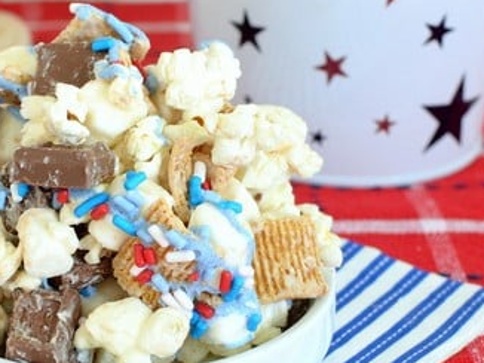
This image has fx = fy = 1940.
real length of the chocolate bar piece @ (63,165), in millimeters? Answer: Approx. 29mm.
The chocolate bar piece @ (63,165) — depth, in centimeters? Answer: Approx. 54.5cm.
